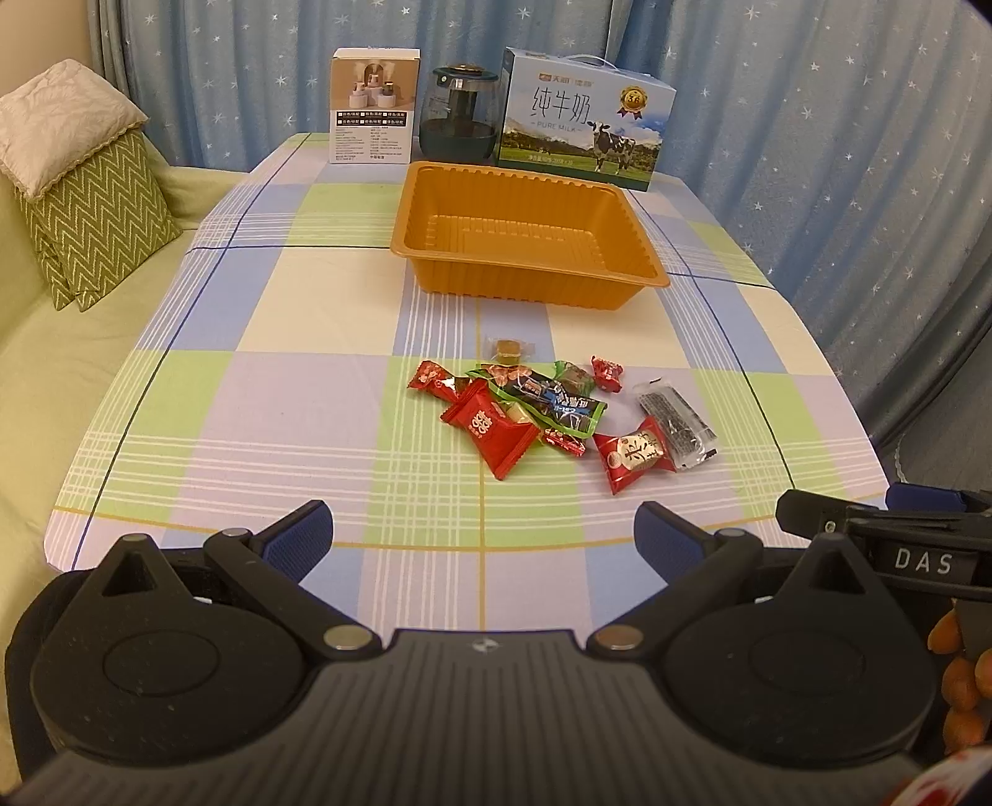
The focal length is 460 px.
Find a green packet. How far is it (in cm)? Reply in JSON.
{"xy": [570, 412], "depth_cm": 35.3}
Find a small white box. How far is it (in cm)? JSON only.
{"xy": [373, 82], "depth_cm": 57.6}
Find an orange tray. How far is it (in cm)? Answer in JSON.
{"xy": [477, 230], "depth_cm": 55.4}
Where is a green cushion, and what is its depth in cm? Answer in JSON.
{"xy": [105, 216], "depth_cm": 81.1}
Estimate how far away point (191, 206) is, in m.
1.06
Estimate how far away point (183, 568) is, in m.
0.08
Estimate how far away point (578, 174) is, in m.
0.72
